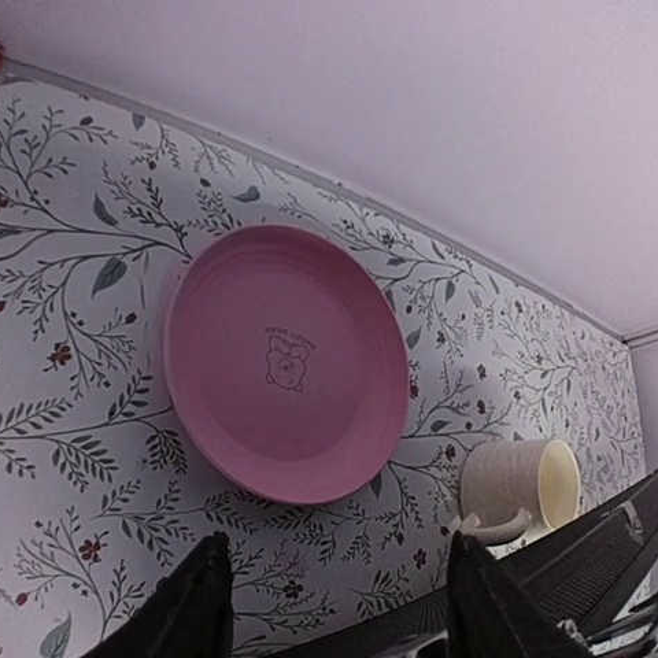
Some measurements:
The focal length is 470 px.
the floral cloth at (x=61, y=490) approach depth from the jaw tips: 3.7 in.
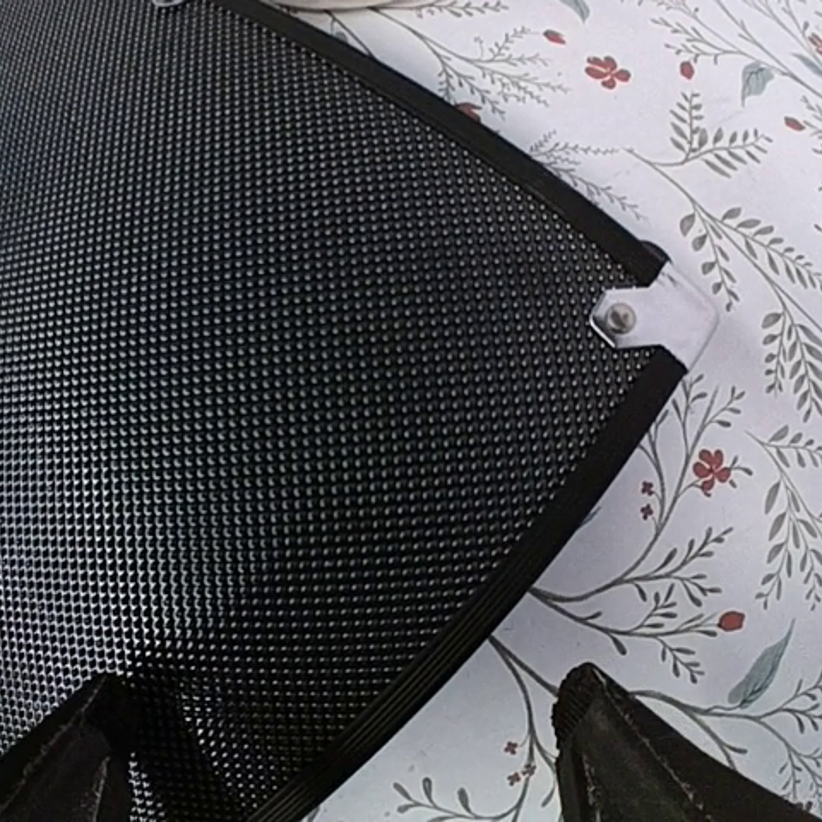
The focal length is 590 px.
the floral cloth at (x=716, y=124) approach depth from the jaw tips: 5.1 in.
